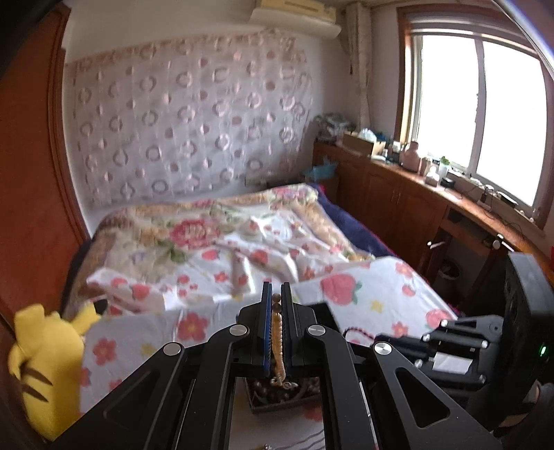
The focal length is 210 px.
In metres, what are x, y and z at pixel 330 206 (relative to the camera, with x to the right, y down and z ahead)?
(0.328, -0.177, 1.260)

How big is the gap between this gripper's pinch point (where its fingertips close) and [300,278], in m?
0.61

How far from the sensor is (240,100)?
5.260 feet

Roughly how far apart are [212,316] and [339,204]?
181.8 centimetres

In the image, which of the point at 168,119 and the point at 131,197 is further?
the point at 131,197

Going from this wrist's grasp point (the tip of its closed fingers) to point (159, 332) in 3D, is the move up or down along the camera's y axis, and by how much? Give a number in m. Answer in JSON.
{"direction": "down", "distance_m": 0.120}

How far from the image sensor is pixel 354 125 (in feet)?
6.19

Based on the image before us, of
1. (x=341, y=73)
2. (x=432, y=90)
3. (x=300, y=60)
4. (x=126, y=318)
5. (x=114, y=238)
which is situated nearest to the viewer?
(x=126, y=318)

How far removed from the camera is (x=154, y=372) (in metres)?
0.05

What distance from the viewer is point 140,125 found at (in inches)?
53.51

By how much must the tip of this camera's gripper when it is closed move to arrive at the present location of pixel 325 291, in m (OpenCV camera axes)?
(0.090, 0.067, 0.244)

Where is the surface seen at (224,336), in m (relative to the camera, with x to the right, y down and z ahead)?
(-0.020, 0.039, 0.073)

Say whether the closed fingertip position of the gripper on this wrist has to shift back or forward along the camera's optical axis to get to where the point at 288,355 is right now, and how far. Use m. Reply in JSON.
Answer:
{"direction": "back", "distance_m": 0.055}

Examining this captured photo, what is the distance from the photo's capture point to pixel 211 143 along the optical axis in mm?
1726

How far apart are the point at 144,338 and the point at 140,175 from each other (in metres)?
1.82

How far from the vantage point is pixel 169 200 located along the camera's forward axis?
1837mm

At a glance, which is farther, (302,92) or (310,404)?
(302,92)

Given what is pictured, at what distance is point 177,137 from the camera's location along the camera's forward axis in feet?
5.14

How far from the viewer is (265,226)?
1.06 metres

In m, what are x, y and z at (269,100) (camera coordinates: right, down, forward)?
(-0.067, -1.241, 1.681)

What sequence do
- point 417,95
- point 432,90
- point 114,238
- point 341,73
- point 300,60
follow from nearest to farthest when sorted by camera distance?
1. point 114,238
2. point 432,90
3. point 417,95
4. point 300,60
5. point 341,73

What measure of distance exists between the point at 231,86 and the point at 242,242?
1472 mm

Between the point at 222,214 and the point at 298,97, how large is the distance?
146.0 cm

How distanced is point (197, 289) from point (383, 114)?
6.847 ft

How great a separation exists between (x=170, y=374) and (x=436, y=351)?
19.2 cm

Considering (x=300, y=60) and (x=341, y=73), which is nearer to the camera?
(x=300, y=60)

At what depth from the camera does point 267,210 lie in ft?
3.94
